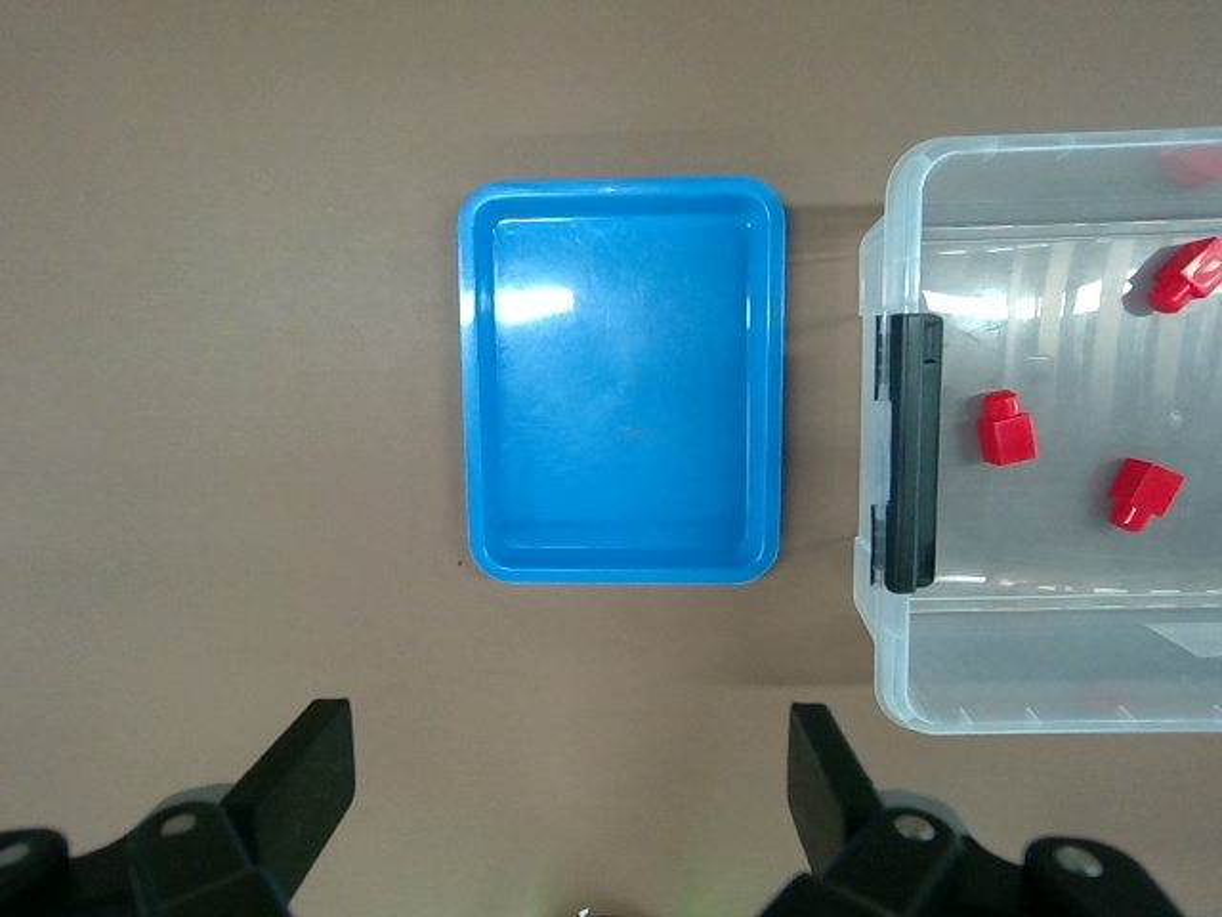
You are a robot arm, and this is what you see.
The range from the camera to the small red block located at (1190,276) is 57.2 cm.
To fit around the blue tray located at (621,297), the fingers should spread 26.8 cm.
